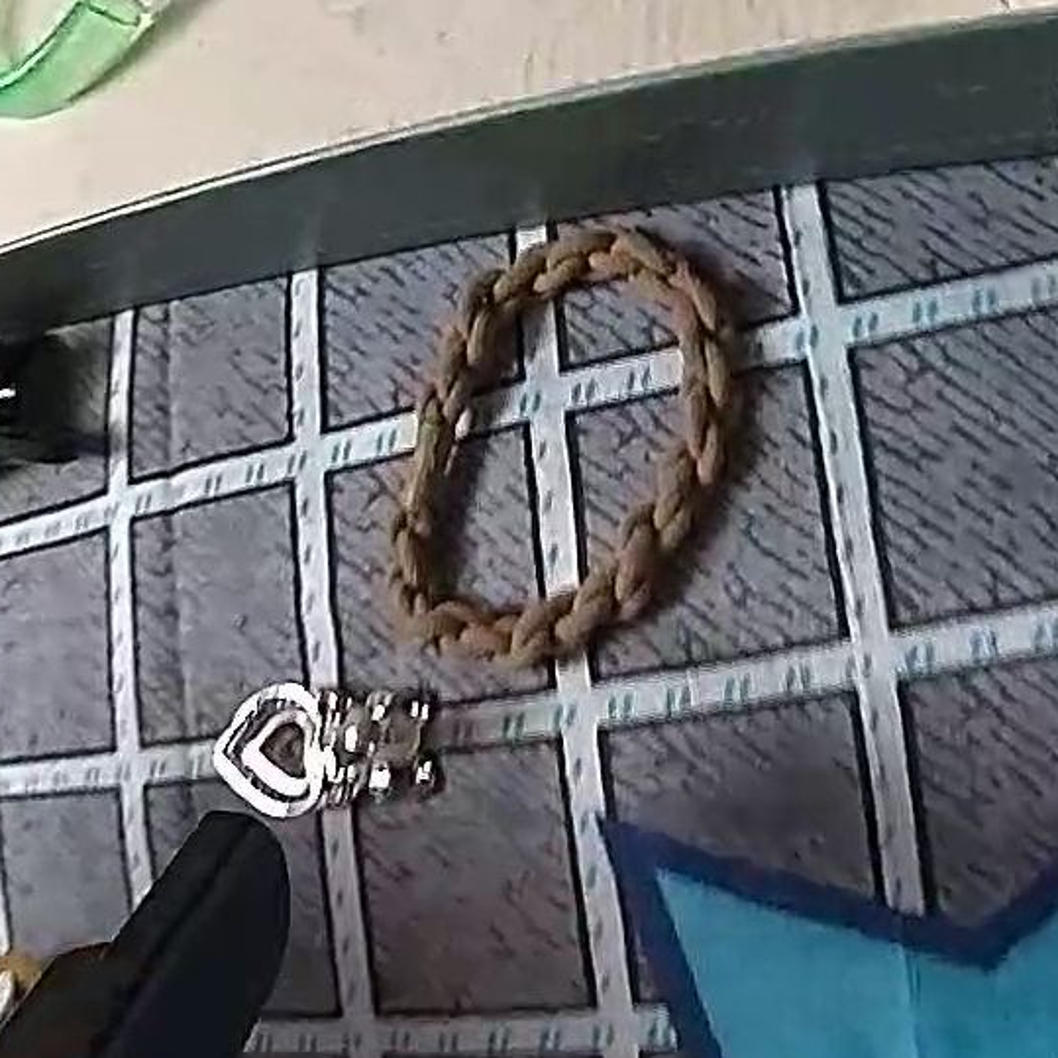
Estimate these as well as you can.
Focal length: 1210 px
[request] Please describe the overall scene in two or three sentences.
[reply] Several items rest on a grey surface patterned with pale crossing bands, including a brown braided loop and a shiny silver item with a heart-shaped end. A dark, rounded finger-like part reaches in from the lower left, and a bright blue shape with a dark blue border occupies the lower right. A dark raised edge runs across the top, with a pale surface and part of a green item beyond it.
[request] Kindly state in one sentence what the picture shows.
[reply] The picture shows a brown braided loop and a silver heart-ended item lying on a grey checked surface, with a dark gripper finger at the lower left and a blue shape at the lower right.
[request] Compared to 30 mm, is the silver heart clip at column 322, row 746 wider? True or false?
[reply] False
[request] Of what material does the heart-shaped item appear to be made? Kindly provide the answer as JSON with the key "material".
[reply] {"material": "shiny silver-coloured metal"}
